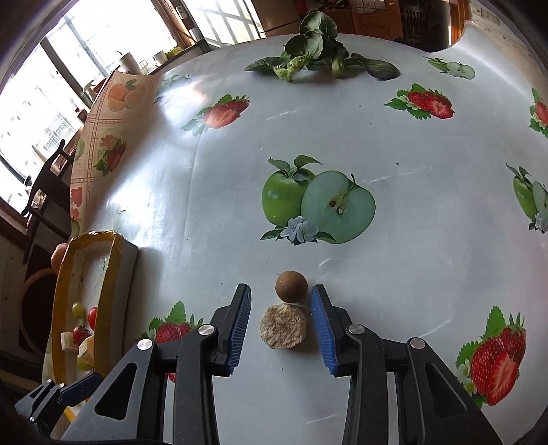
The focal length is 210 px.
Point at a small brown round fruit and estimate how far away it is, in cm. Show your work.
Location: (291, 286)
Edges: (291, 270), (291, 303)
Apparent size = 303 − 270 = 33 px
Actual size ≈ 2.1 cm
Depth = focal length × actual size ÷ apparent size = 210 × 2.1 ÷ 33 = 13.4 cm
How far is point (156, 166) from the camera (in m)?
0.238
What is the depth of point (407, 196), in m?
0.142
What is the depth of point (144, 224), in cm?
22.0
